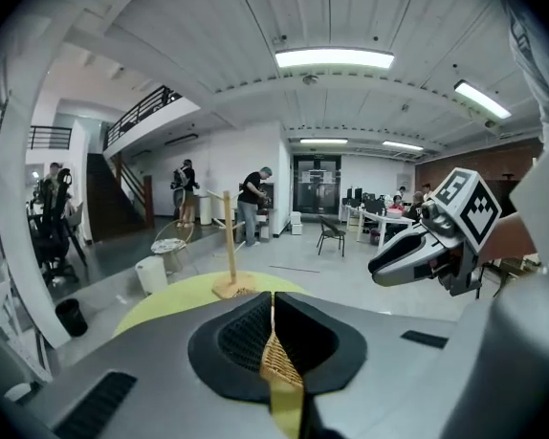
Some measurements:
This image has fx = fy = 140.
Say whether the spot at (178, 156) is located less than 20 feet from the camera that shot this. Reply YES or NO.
YES

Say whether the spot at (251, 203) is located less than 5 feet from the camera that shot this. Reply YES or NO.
NO

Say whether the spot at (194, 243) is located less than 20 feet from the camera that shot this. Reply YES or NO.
YES

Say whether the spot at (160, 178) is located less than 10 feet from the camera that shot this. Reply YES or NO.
NO

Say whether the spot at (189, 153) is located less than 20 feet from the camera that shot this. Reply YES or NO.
YES

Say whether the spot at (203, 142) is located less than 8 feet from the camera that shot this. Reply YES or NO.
NO

